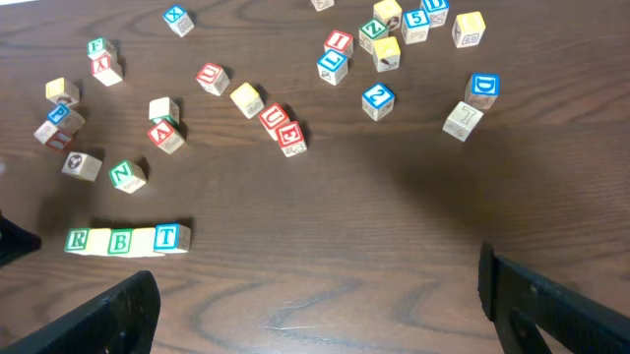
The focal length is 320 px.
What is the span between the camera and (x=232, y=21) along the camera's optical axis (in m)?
0.524

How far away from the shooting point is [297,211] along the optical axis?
39.5 cm

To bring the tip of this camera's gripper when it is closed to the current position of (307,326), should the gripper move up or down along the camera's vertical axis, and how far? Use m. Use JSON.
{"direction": "down", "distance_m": 0.131}

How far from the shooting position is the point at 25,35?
594mm

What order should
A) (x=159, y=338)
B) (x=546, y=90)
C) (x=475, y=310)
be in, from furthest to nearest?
(x=546, y=90), (x=159, y=338), (x=475, y=310)

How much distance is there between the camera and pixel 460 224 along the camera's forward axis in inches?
14.17

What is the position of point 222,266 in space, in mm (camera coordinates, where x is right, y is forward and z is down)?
(-107, 385, 111)

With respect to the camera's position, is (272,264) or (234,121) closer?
(272,264)

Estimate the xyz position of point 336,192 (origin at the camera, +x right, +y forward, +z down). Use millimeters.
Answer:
(30, 396, 21)

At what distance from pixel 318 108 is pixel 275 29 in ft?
0.549

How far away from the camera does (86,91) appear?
1.706 ft

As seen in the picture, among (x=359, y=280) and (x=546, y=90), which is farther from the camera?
(x=546, y=90)

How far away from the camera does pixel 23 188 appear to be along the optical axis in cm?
47.2

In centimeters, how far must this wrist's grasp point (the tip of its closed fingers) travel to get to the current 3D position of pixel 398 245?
28.9

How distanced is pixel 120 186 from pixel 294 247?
24.4 cm

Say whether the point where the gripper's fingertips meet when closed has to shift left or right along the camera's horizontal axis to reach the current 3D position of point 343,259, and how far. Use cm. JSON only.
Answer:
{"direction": "right", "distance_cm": 3.6}

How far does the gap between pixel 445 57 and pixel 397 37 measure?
0.074 m

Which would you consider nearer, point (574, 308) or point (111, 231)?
point (574, 308)

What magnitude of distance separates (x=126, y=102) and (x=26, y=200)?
200 mm

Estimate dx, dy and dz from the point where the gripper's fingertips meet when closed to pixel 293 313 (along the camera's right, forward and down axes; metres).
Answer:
(-0.020, 0.261, 0.119)

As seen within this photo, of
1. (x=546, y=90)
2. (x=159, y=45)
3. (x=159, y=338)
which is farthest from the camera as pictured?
(x=159, y=45)

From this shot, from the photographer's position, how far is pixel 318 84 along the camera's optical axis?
456mm

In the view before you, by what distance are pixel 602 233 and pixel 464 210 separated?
0.454ft

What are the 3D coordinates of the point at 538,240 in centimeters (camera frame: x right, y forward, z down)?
(24.5, 34.2, 7.0)

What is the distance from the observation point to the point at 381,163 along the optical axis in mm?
400

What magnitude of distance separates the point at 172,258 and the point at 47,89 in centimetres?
34.9

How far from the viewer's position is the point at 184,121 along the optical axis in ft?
1.537
